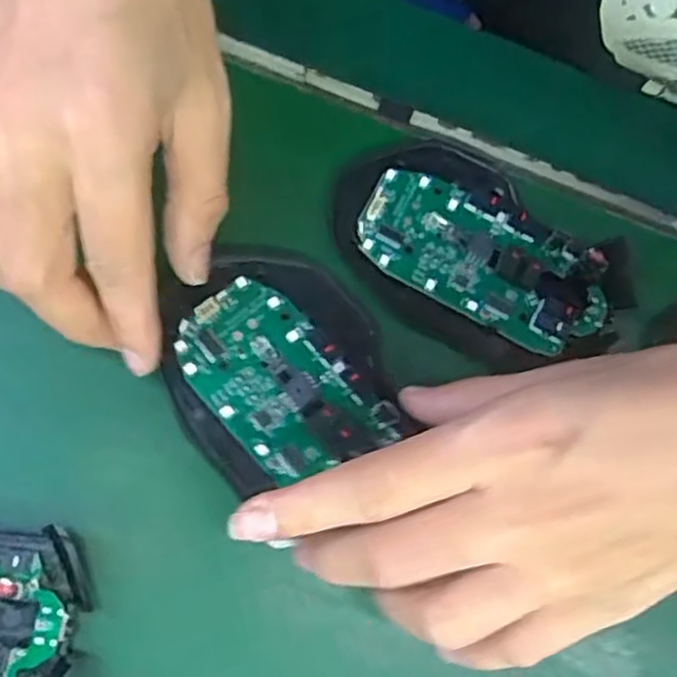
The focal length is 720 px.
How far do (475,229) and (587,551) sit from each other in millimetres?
132

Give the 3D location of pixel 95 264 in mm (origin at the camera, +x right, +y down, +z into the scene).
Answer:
(-69, -21, 206)

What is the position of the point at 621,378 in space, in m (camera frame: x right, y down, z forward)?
(0.077, 0.011, 0.198)

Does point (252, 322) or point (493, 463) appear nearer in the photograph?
point (493, 463)

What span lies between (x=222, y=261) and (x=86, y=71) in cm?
8.8

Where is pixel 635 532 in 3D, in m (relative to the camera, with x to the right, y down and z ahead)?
(0.077, 0.050, 0.189)

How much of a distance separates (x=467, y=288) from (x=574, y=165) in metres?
0.094

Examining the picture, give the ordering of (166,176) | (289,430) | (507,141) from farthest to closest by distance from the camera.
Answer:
(507,141) > (289,430) > (166,176)

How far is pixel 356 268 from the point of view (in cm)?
27.2

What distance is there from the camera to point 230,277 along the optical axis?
0.258 meters

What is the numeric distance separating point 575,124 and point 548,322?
0.103 meters

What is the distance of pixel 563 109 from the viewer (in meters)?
0.315

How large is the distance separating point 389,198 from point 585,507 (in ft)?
0.452

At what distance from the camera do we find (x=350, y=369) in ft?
0.823

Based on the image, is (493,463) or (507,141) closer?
(493,463)

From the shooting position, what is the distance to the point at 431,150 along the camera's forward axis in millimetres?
289

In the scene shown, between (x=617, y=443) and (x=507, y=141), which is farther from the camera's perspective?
(x=507, y=141)

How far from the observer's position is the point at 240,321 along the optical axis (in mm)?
252

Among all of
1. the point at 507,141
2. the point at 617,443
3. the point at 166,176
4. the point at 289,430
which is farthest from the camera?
the point at 507,141

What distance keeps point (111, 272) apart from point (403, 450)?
0.318ft

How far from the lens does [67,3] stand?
0.188 metres

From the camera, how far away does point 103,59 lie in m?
0.185

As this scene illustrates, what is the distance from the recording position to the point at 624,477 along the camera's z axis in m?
0.186
